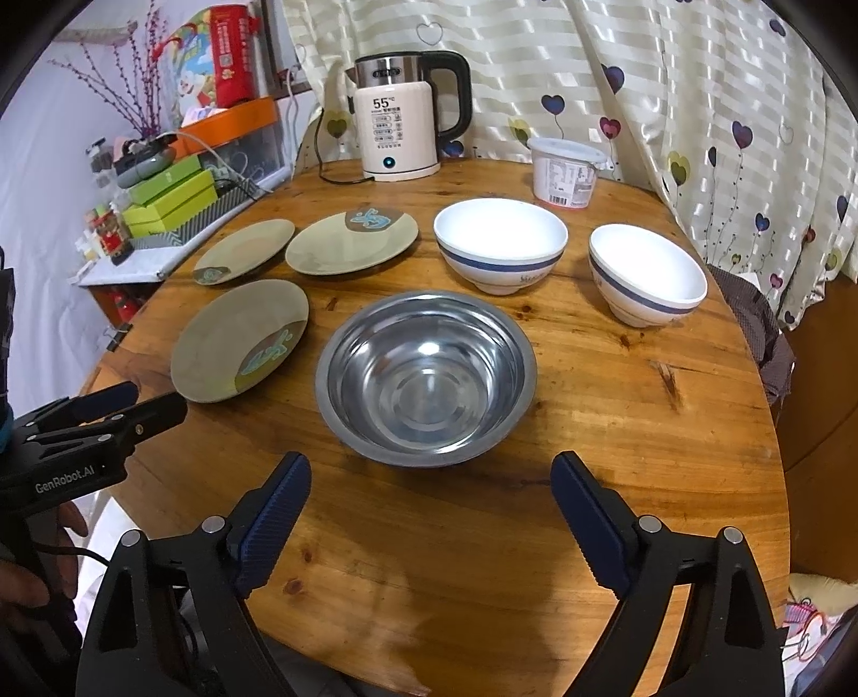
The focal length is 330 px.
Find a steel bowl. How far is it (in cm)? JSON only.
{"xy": [424, 378], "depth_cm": 23.0}
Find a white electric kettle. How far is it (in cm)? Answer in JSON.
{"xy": [400, 139], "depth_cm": 44.9}
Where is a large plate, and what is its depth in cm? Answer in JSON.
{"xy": [242, 335], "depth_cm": 27.4}
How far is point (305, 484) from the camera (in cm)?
10.2
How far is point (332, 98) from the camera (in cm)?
51.5
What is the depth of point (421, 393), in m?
0.223
